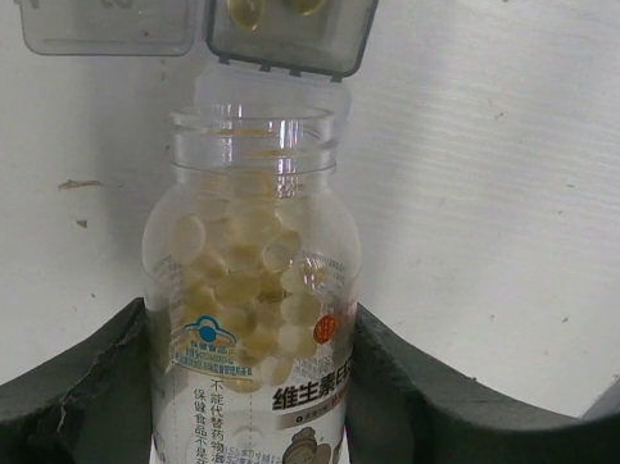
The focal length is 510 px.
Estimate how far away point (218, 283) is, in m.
0.097
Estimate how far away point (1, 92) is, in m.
0.154
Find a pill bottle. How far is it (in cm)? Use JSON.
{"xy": [253, 242], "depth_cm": 9.6}
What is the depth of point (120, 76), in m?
0.149
